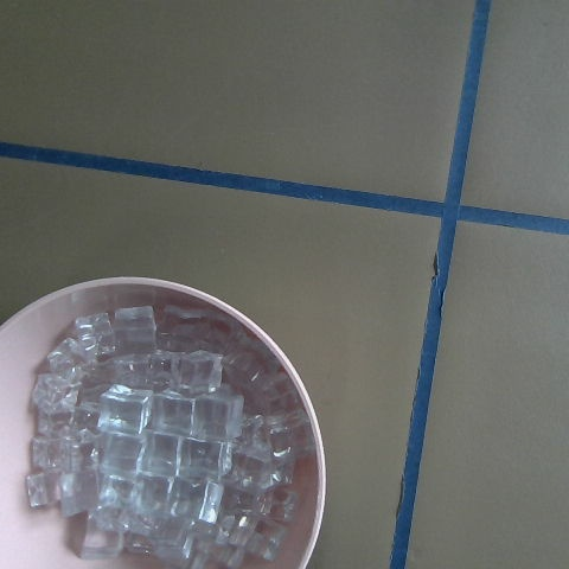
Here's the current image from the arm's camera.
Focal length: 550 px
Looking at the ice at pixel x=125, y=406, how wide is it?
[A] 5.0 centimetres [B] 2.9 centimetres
B
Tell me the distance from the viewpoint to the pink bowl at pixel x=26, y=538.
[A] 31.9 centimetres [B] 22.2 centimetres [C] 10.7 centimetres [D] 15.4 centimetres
A
